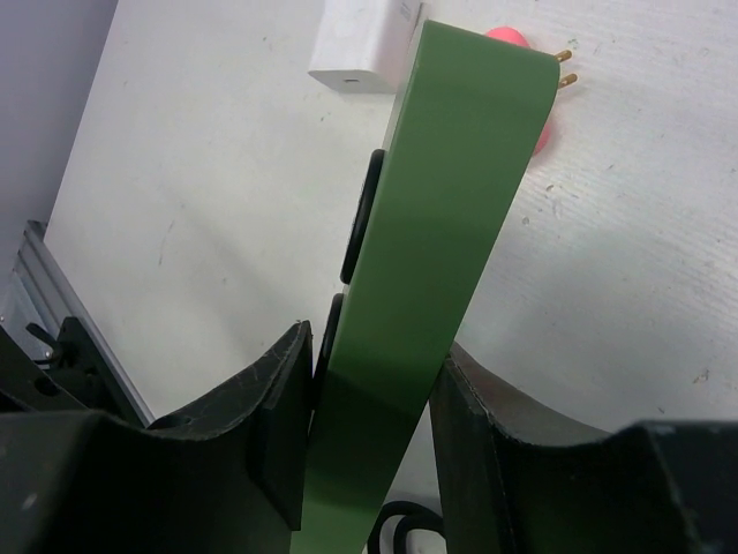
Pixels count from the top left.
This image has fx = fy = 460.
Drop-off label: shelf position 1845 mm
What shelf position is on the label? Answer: 1845 mm
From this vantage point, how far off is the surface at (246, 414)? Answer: Estimated at 0.076 meters.
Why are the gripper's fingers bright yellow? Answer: The gripper's fingers are black, not yellow.
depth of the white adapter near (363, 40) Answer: It's roughly 0.247 meters from the lens.
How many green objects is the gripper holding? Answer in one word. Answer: One
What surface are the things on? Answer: They are on a white, scuffed tabletop.
